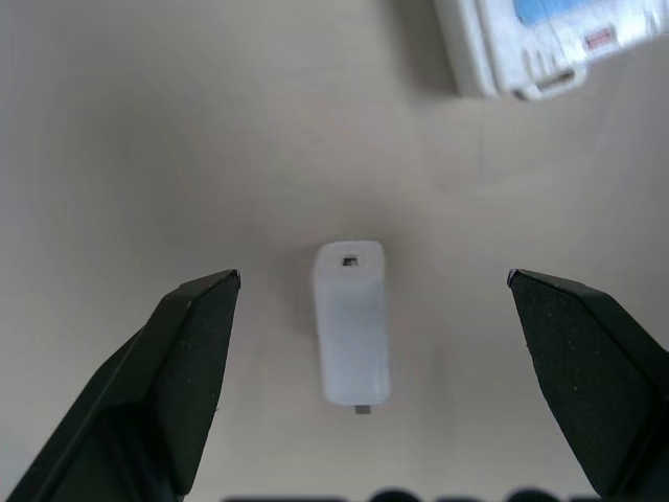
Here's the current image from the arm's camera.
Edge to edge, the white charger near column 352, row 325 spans 23 mm.
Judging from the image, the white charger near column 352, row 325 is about 56 mm long.
